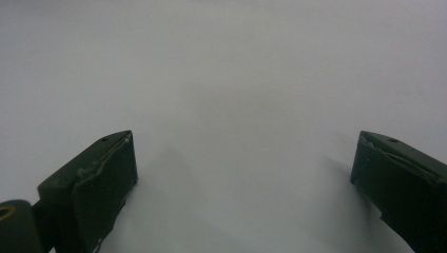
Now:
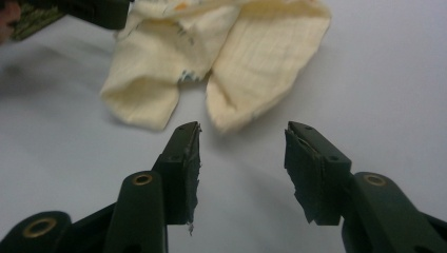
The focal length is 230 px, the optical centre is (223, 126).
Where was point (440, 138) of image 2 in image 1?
[446, 74]
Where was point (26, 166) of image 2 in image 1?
out of view
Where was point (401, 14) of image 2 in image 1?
out of view
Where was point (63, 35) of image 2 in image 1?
out of view
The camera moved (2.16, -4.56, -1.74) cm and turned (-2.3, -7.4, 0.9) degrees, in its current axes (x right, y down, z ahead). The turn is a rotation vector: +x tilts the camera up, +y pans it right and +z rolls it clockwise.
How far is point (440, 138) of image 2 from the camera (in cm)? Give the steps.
In image 1: (446, 74)
Lens distortion: small
With the camera's turn undone = (446, 74) rotated by (2.3, 7.4, -0.9) degrees = (514, 51)
Shift in y = 51 - 138 = -87 px
Pixels from centre = 51 - 126 = -75 px
Depth = (focal length * move down - pixels from centre * move ahead) / shift = (230 * (-4.56) - (-75) * (-1.74)) / (-87) = (-1048.8 - 130.5) / (-87) = -1179.3 / (-87) = 13.6 cm
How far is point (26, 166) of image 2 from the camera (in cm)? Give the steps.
In image 1: out of view, so can't triangulate
Depth ~ 16.0 cm
